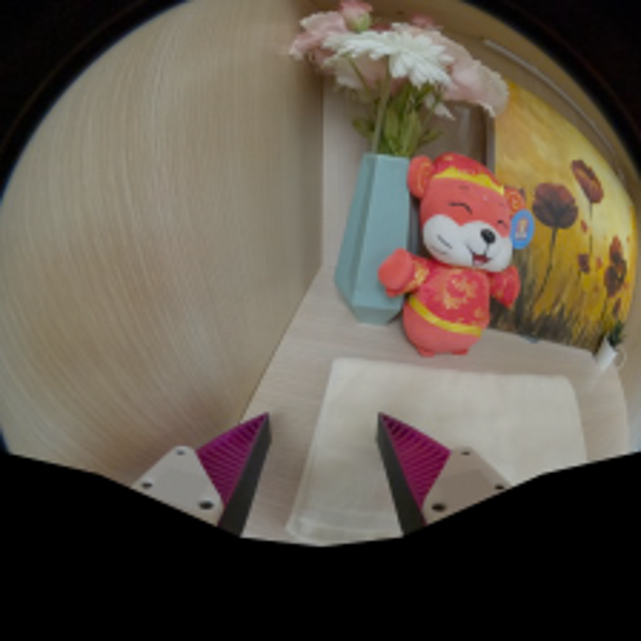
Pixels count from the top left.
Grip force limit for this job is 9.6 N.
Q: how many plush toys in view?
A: There is one plush toy.
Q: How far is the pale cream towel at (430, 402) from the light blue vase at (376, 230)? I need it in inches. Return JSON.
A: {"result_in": 6.8}
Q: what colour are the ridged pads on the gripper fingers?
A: magenta / purple
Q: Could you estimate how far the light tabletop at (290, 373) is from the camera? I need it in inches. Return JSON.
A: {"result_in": 9.9}
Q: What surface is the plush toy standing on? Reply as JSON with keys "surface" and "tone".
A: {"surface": "wood-look tabletop", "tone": "light"}
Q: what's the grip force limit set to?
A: 9.6 N
